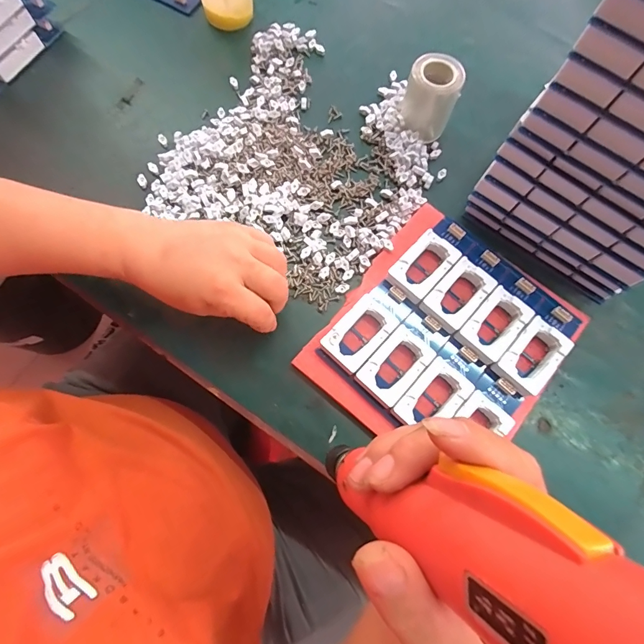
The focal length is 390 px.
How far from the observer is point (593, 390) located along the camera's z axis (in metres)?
0.355

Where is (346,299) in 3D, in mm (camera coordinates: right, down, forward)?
(23, -21, 364)

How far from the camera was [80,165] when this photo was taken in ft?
1.340

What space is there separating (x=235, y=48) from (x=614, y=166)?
418 mm

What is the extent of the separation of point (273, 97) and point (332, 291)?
23.4 cm

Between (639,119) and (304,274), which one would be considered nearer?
(639,119)

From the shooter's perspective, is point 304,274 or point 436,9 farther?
point 436,9

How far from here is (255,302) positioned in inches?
11.85

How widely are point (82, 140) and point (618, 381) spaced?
588 mm

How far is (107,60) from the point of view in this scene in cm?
45.0

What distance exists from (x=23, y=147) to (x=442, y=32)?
0.492m

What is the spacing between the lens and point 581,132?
0.271 meters

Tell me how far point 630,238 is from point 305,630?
0.480 meters

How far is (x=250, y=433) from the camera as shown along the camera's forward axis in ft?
1.914

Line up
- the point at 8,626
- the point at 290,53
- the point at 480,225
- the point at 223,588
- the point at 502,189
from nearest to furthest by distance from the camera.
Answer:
the point at 8,626
the point at 223,588
the point at 502,189
the point at 480,225
the point at 290,53

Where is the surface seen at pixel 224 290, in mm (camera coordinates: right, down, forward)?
(-73, -23, 289)

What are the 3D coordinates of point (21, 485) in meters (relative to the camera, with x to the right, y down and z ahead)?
(-0.174, 0.094, 0.223)

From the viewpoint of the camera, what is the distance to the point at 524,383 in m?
0.326

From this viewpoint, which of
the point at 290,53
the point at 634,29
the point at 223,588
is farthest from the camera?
the point at 290,53

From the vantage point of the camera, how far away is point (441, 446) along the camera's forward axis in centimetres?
14.7

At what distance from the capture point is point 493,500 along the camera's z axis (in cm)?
12.8

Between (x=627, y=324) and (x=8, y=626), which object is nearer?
(x=8, y=626)

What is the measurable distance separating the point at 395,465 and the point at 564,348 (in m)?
0.246
